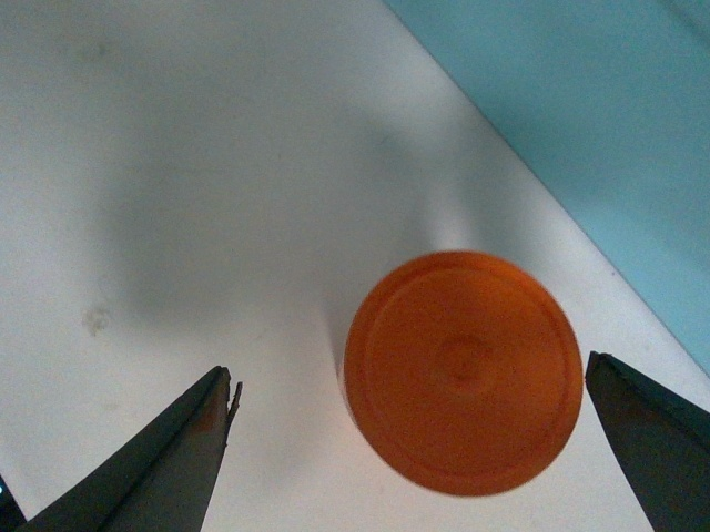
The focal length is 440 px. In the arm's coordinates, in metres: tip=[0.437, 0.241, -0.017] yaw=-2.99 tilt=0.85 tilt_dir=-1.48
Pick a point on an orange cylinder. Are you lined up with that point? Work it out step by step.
Orange cylinder: at (463, 382)
Going straight down, the gripper lands at: (390, 370)
Offset right in the image ≈ 0.012 m
Offset up in the image ≈ -0.004 m
Image right, in the arm's axes = (cos(yaw), sin(yaw)) = (cos(-2.99), sin(-2.99)) = (-0.989, -0.151)
Image up, in the arm's axes = (-sin(yaw), cos(yaw)) = (0.151, -0.989)
Move = offset right × image right + offset up × image up = 0.012 × (-0.989, -0.151) + (-0.004) × (0.151, -0.989) = (-0.012, 0.002) m
Target = tip + move = (0.437, 0.241) + (-0.012, 0.002) = (0.425, 0.243) m
Length of the move = √((-0.012)² + 0.002²) = 0.012 m
Lined up (within 0.02 m)? 0.012 < 0.02, so yes
